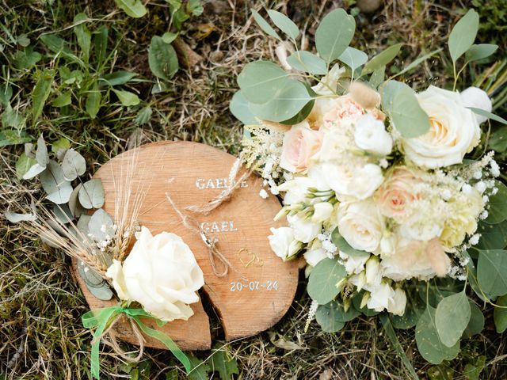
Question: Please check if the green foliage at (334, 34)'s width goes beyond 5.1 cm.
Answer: no

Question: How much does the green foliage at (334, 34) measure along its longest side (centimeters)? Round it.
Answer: My estimate is 4 cm.

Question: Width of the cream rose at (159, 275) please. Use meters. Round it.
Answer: I'd say 0.07 m.

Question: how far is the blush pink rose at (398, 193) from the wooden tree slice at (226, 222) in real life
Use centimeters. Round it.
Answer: About 19 cm apart.

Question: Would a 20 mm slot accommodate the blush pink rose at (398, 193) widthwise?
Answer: no

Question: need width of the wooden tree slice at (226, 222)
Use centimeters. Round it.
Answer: Something like 19 cm.

